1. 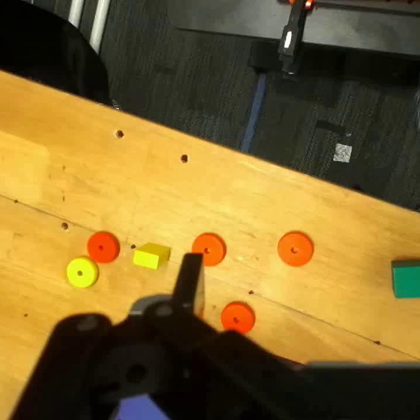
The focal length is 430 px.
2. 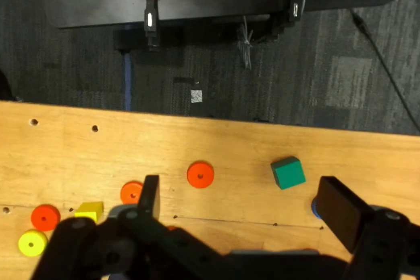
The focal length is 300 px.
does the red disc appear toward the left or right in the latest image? left
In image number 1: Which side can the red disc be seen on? left
